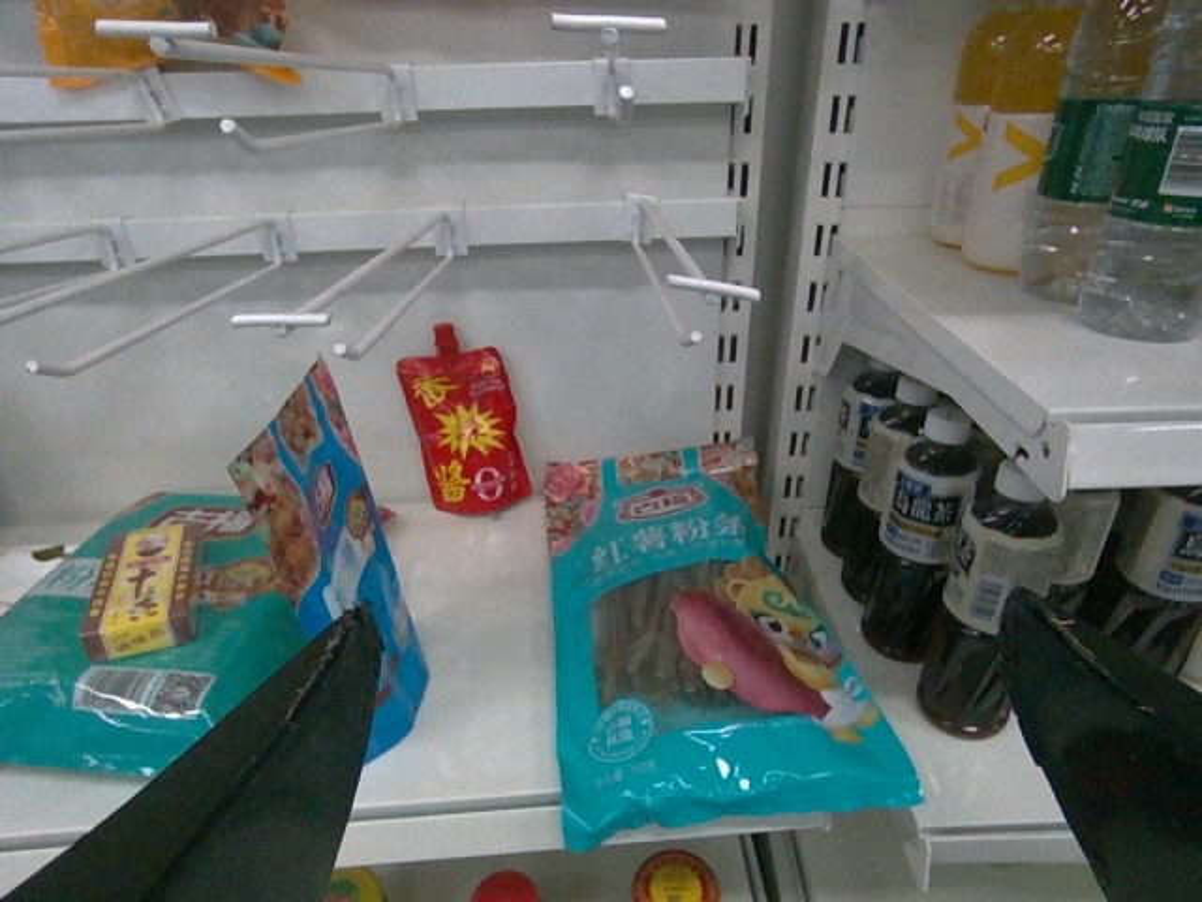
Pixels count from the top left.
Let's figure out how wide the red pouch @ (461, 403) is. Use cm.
9.1 cm or so.
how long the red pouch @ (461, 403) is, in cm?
Approximately 17.8 cm.
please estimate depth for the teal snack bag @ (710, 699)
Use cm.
The teal snack bag @ (710, 699) sits about 45.6 cm away.
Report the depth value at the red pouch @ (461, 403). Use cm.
67.4 cm from the camera.
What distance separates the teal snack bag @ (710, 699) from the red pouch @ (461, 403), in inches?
Around 13.9 in, point to point.
